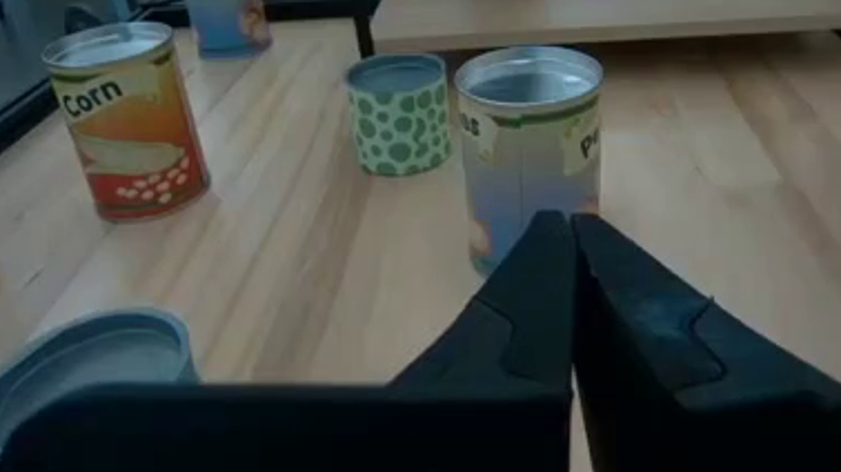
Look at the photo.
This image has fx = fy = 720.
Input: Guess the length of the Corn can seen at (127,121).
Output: 0.114 m
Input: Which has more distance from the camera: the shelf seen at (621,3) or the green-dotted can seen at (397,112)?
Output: the shelf
